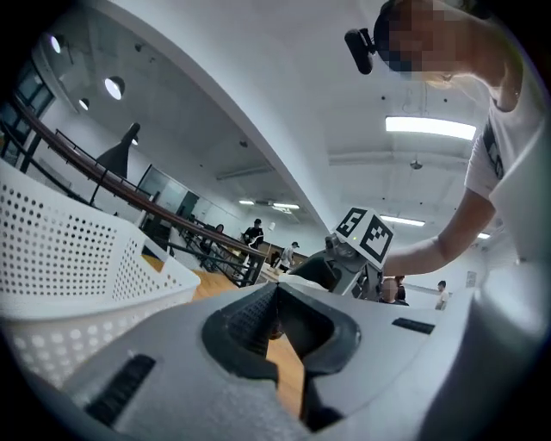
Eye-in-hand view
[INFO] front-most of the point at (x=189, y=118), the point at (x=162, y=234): The point at (x=189, y=118).
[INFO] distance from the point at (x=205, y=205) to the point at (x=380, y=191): 658 cm.
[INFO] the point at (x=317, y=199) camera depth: 257 cm.
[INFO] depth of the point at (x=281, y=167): 173 cm.
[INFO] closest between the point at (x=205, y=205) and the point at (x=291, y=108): The point at (x=291, y=108).
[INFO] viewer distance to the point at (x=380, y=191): 285 cm.
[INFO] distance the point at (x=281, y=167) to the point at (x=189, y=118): 365 cm.
